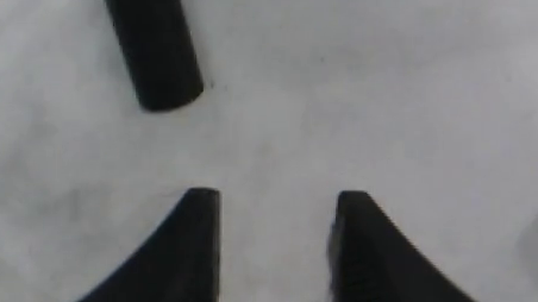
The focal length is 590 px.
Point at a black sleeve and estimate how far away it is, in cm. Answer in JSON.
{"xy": [154, 33], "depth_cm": 14.8}
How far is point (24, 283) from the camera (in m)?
0.179
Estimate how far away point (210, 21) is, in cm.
16.7
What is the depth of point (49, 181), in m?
0.171
